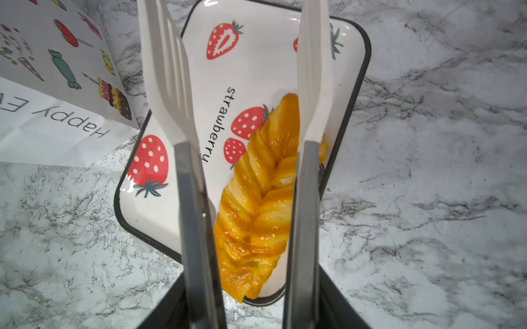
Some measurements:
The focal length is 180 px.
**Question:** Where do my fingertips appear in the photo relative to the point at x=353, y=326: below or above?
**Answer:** In the photo, the fingertips are above the point at x=353, y=326.

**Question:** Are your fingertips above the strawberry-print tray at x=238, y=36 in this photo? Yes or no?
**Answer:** No.

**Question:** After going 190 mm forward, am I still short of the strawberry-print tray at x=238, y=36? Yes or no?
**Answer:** Yes.

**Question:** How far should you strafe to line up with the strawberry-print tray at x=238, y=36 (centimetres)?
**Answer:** 2.1 cm left or so.

